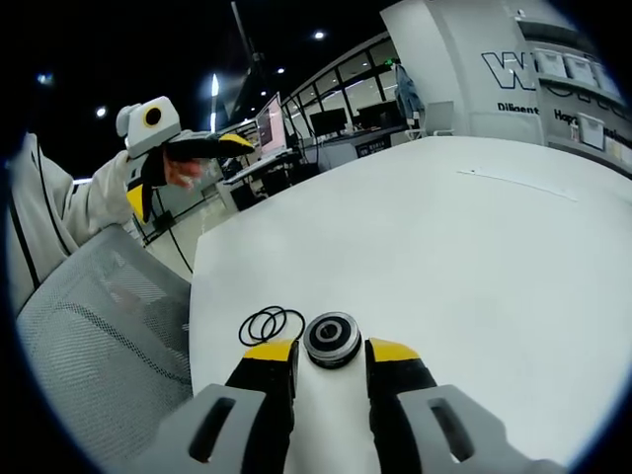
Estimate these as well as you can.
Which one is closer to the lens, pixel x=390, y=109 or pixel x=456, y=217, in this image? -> I'd say pixel x=456, y=217.
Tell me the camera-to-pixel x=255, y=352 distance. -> About 0.088 m from the camera.
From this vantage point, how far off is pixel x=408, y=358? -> Close to 0.071 m.
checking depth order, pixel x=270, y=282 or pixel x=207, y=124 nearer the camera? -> I'd say pixel x=270, y=282.
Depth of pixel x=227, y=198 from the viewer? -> The camera is 3.790 m from pixel x=227, y=198.
